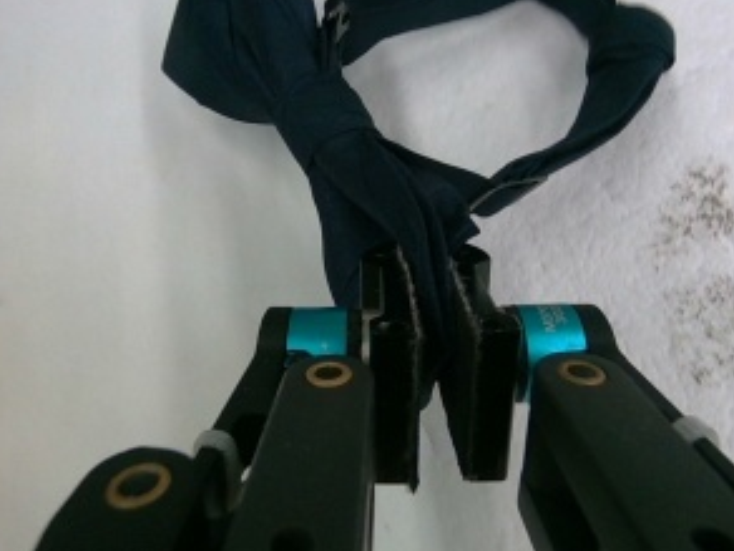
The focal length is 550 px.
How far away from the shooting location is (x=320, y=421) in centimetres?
6.2

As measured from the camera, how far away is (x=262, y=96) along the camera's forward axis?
13.4 centimetres

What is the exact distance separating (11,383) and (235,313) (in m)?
0.070

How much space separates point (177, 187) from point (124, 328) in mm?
43

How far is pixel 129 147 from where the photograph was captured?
0.167m

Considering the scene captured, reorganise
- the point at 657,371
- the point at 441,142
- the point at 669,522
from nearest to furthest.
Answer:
the point at 669,522 → the point at 657,371 → the point at 441,142

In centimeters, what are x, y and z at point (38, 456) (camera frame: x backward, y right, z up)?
(-15.0, -9.1, -5.0)

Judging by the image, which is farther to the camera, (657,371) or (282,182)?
(282,182)

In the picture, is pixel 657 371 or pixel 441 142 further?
pixel 441 142

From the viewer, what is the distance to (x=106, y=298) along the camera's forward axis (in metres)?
0.158

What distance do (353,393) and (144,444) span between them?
0.102 metres

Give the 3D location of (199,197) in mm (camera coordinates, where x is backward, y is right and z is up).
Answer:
(-159, -49, 23)

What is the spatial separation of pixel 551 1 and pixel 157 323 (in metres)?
0.144

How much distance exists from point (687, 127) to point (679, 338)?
5.5 cm

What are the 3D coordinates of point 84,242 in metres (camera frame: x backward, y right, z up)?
(-0.163, -0.085, 0.010)

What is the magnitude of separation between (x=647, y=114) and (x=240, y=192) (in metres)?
0.113

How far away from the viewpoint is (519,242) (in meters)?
0.141

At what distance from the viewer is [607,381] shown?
0.228 ft

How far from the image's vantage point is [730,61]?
0.470 ft

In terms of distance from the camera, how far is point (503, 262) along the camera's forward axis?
14.1 cm

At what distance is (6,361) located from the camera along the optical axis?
159mm

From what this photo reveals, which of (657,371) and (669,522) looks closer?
(669,522)

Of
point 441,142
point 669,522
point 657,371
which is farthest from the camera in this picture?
point 441,142
